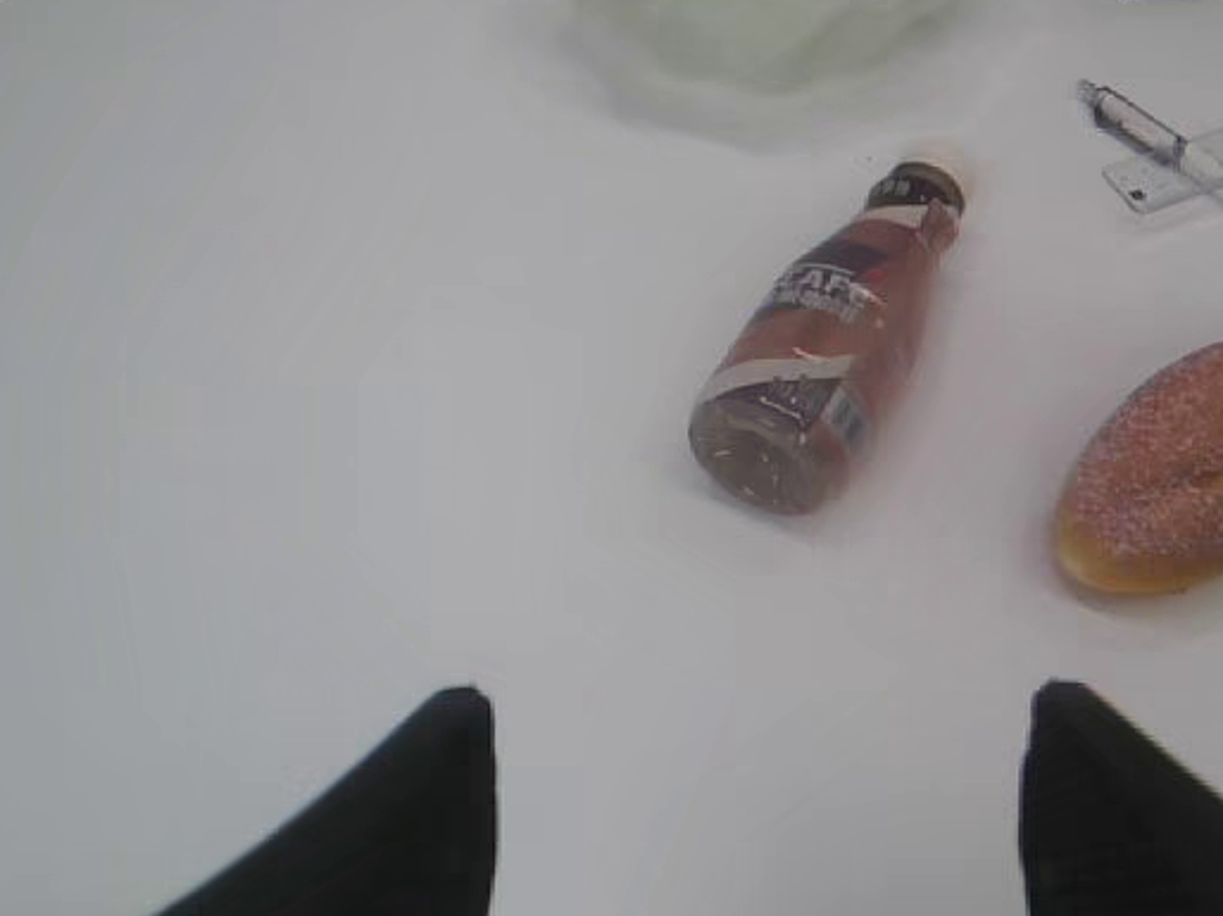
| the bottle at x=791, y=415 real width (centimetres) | 5.6 |
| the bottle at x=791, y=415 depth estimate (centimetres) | 36.7 |
